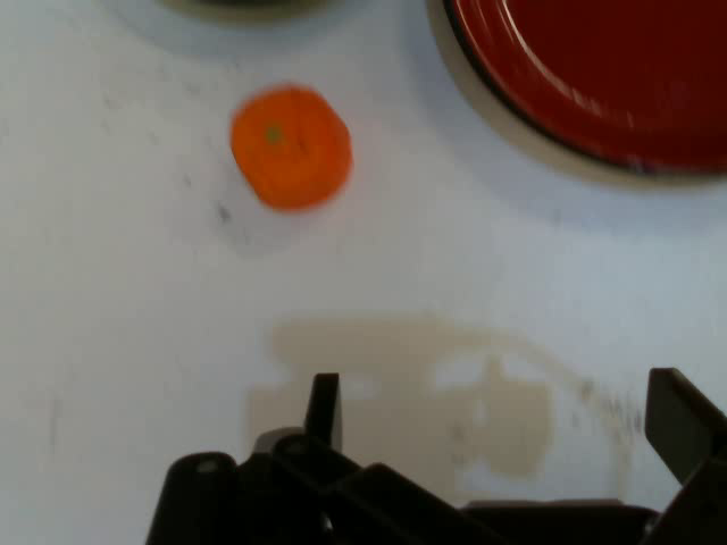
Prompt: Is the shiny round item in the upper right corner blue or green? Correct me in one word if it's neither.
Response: Red

Prompt: Quick one: depth of the point at (698,323)? Measure in millimeters. Use a full sentence.
Response: Relative to the camera, the point at (698,323) sits at a depth of 351 mm.

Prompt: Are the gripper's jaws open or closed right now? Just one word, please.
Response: Open

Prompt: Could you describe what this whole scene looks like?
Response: A small, round orange object with a greenish spot sits on a scuffed white surface, with part of a shiny red round item with a dark rim in the upper right corner. Black gripper parts reach in from the bottom, and a tan patch marks the surface near them. The edge of another dark item just shows at the top.

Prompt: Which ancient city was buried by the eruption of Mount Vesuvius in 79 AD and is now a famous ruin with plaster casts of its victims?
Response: That city was Pompeii.

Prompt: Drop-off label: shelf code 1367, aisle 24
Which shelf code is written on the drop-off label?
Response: The shelf code on the label is 1367.

